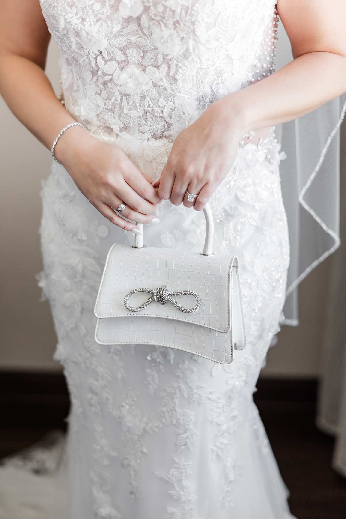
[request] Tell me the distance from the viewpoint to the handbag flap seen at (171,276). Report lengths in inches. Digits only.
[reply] 34.0
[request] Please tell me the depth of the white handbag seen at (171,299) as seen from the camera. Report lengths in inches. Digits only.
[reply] 33.6
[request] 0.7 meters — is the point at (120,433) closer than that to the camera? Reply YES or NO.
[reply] NO.
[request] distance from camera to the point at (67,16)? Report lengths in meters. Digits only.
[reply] 0.898
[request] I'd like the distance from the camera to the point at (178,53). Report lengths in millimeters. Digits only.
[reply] 884
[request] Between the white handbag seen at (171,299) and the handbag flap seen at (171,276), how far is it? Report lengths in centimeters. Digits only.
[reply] 3.2
